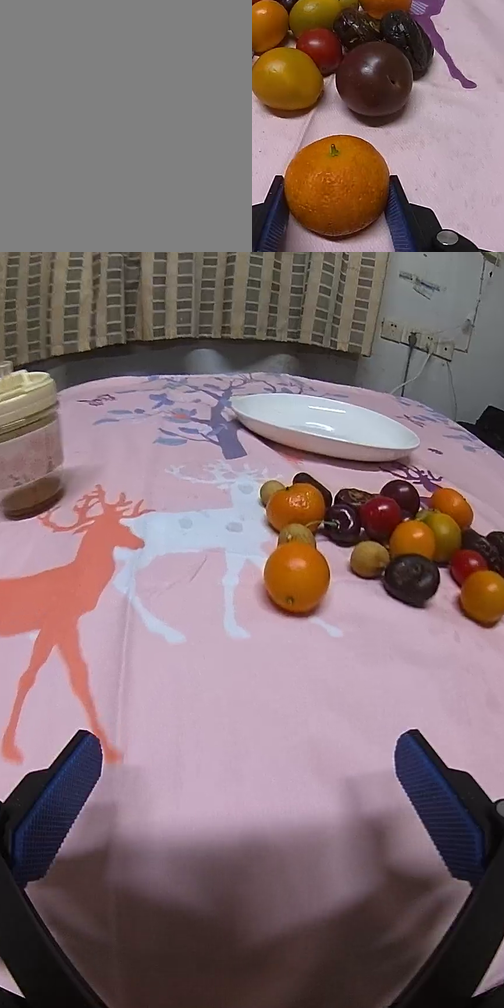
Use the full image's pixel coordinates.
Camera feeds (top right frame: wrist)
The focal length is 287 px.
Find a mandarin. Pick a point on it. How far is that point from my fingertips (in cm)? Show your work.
Where the fingertips would meet: pixel (339, 190), depth ≈ 12.9 cm
Mandarin: pixel (337, 190), depth ≈ 10.0 cm
Ahead = object depth - fingertip depth = 10.0 - 12.9 = -2.9 cm
Right of the fingertips ≈ -0.1 cm
Down from the fingertips ≈ -0.8 cm
Straight-line distance = √(ahead² + right² + down²) = √((-2.9)² + (-0.1)² + (-0.8)²) = 3.0 cm
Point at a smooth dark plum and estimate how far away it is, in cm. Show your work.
Pixel: (374, 78)
Opposite edges: (335, 83), (412, 76)
Apparent size = √((412 - 335)² + (83 - 76)²) = 77 px
Real size ≈ 4.1 cm
Depth = focal length · real size / apparent size = 287 · 4.1 / 77 = 15.3 cm
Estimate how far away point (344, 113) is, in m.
0.162
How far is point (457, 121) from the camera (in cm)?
15.3
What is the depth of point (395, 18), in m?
0.167
